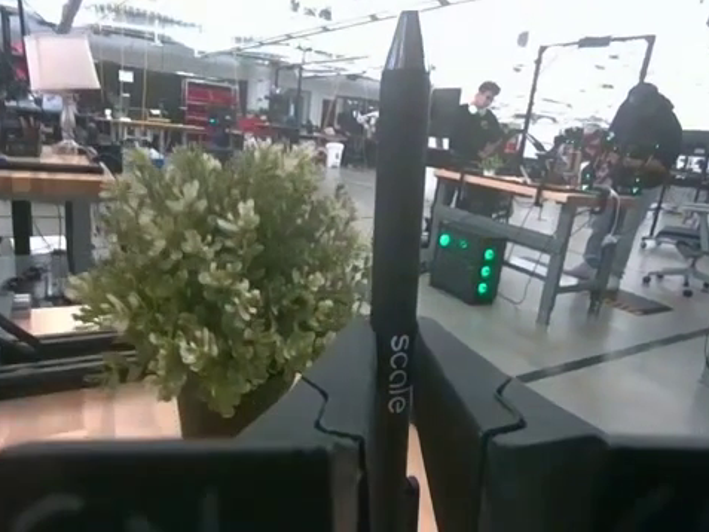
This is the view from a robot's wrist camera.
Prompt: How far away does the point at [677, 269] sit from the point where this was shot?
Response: 4.073 m

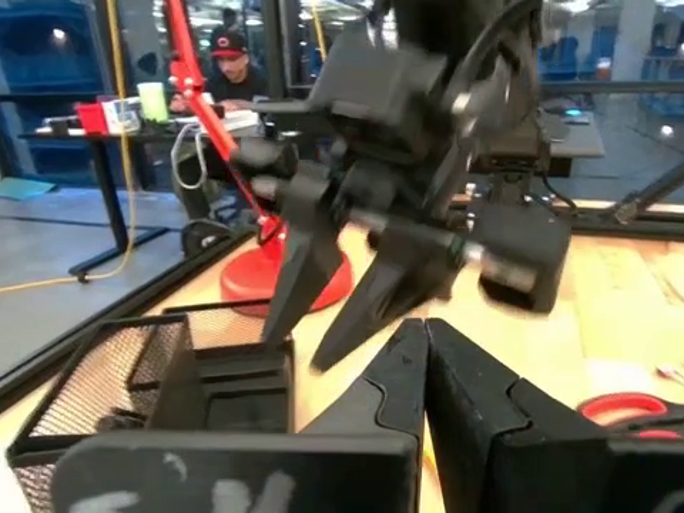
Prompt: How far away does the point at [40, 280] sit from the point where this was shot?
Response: 2.701 m

